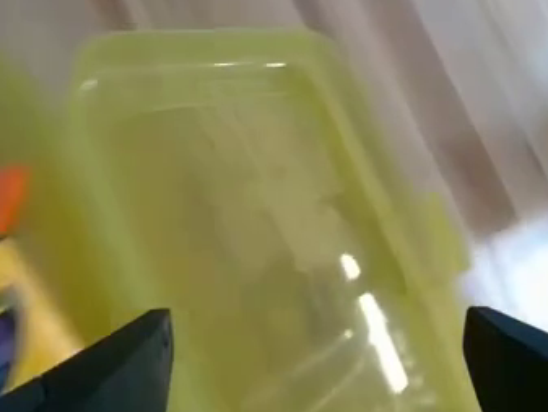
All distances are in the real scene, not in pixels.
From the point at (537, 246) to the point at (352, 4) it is 0.176 meters.
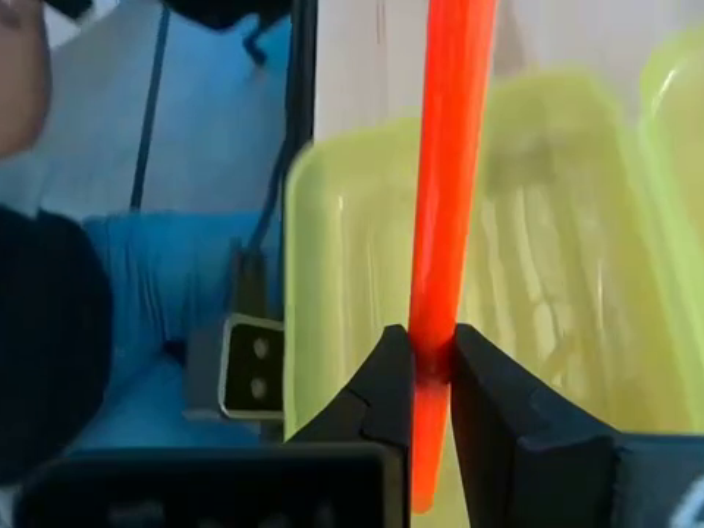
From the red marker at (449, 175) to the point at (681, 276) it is 0.136 meters.
